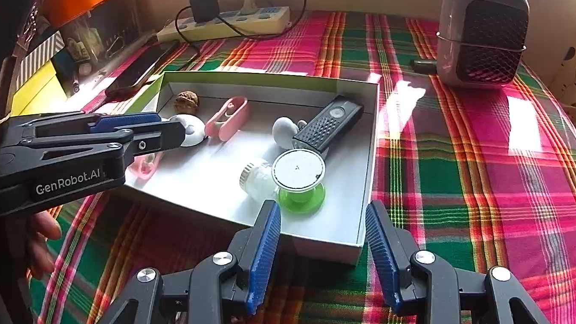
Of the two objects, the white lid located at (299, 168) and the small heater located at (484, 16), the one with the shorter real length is the white lid.
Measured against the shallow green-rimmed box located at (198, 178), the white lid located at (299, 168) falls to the right in the image.
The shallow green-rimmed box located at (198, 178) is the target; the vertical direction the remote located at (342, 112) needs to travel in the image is down.
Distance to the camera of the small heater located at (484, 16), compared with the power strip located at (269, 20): closer.
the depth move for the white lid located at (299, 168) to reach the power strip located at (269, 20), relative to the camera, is farther
